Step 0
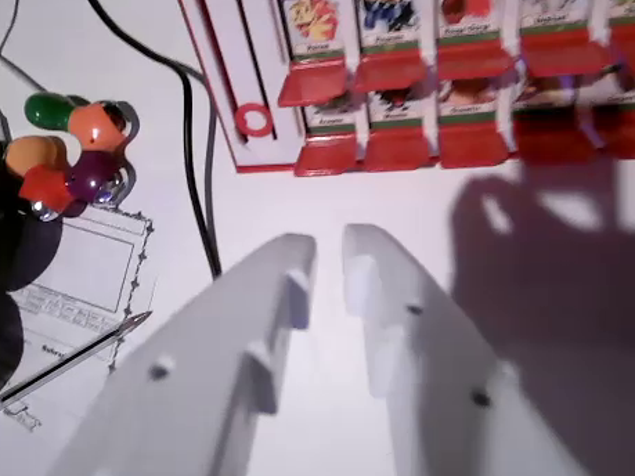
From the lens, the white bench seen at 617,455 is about 22 centimeters away.
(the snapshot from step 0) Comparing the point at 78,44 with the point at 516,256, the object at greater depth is the point at 78,44.
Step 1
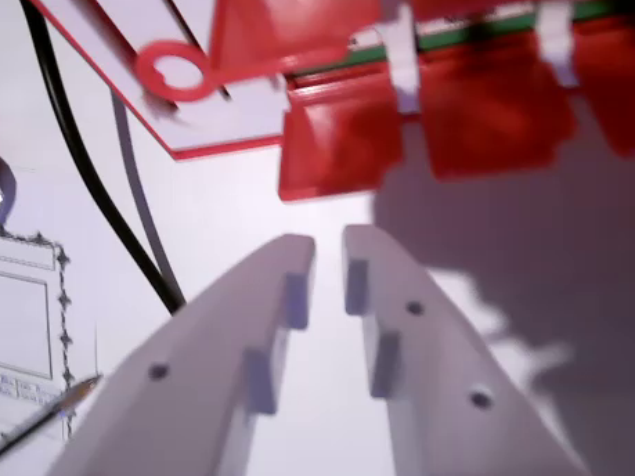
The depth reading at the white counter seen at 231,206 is 15 centimeters.
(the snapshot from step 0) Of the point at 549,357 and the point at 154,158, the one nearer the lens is the point at 549,357.
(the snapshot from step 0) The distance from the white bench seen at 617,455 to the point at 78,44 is 36 centimeters.
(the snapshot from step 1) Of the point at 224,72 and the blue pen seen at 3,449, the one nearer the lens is the point at 224,72.
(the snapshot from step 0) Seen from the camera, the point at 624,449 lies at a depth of 22 centimeters.
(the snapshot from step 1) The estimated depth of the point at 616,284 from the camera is 14 centimeters.
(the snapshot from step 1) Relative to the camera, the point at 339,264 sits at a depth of 15 centimeters.
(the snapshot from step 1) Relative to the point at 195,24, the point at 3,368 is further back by 10 centimeters.
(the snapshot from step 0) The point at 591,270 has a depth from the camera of 23 centimeters.
